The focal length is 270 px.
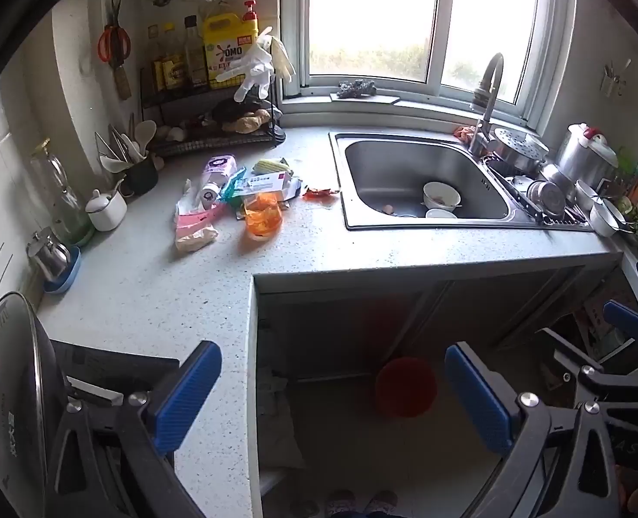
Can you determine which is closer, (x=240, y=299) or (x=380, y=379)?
(x=240, y=299)

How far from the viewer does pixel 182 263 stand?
0.396 m

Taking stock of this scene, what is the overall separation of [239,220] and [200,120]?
0.389 metres

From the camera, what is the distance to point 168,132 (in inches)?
23.05

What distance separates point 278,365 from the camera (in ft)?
2.393

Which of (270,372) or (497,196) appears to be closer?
(497,196)

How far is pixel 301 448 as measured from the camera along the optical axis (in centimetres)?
78.5

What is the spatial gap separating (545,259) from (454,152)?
1.406 ft

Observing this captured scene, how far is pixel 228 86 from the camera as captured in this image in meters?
0.540

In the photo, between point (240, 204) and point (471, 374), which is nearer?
point (471, 374)

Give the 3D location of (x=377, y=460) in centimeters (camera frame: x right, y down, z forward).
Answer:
(20.7, 73.6, 74.5)

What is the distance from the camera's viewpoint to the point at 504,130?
2.237ft

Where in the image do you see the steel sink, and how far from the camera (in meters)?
(418,182), 0.783 meters

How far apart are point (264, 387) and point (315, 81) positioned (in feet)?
3.201

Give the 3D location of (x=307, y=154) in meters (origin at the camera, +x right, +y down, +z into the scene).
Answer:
(-0.030, -0.253, 0.608)

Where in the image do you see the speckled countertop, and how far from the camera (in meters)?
(162, 294), 0.358 meters

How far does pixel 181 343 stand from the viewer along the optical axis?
0.308 m

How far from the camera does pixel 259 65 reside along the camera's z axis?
0.479 metres

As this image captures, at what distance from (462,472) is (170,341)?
1.101m
